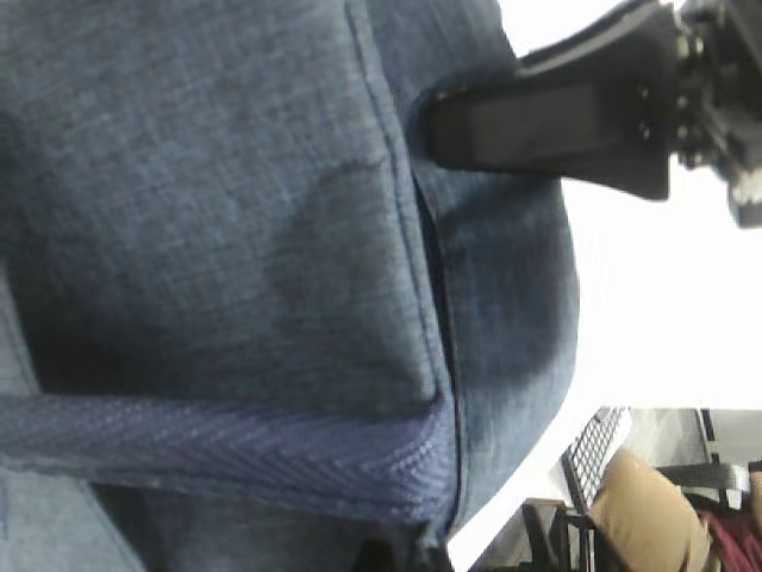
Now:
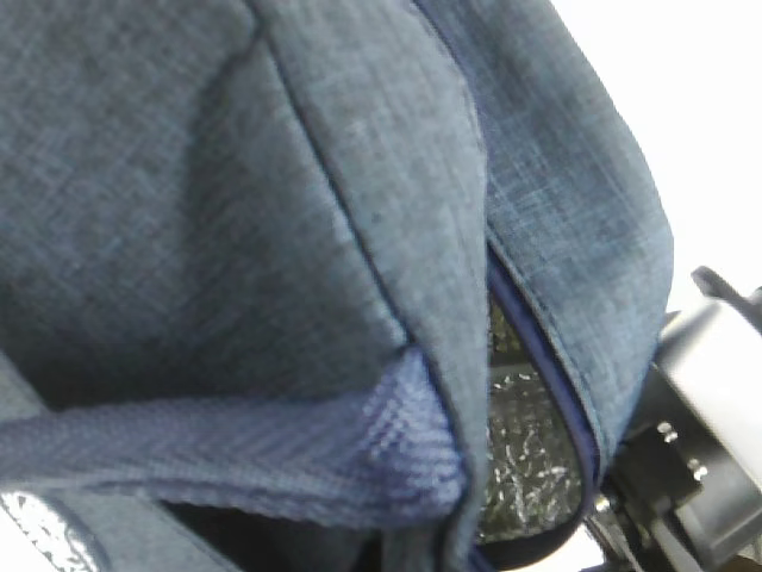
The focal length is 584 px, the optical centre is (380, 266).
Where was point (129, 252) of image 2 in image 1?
[180, 253]
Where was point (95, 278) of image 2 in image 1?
[134, 264]
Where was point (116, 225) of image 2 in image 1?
[179, 229]
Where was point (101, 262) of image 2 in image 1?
[148, 253]
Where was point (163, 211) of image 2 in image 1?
[230, 232]
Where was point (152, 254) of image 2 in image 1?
[202, 261]
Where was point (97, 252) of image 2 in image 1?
[148, 244]
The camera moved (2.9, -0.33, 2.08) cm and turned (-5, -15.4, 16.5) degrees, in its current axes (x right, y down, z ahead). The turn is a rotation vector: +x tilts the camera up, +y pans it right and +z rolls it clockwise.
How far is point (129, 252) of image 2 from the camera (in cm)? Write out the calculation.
Same point in image 1: (180, 253)
Lens distortion: small
Without the rotation = (180, 253) rotated by (5, 15.4, -16.5) degrees = (339, 237)
Parallax in x = 339 - 129 = 210 px
Pixels from centre = 339 - 380 = -41 px
Depth = (focal length * move right - pixels from centre * move ahead) / parallax = (584 * 2.9 - (-41) * 2.08) / 210 = (1693.6 - (-85.28)) / 210 = 1778.88 / 210 = 8.5 cm
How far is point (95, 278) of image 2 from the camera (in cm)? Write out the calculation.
Same point in image 1: (134, 264)
Lens distortion: small
Without the rotation = (134, 264) rotated by (5, 15.4, -16.5) degrees = (304, 259)
Parallax in x = 304 - 95 = 209 px
Pixels from centre = 304 - 380 = -76 px
Depth = (focal length * move right - pixels from centre * move ahead) / parallax = (584 * 2.9 - (-76) * 2.08) / 209 = (1693.6 - (-158.08)) / 209 = 1851.68 / 209 = 8.9 cm
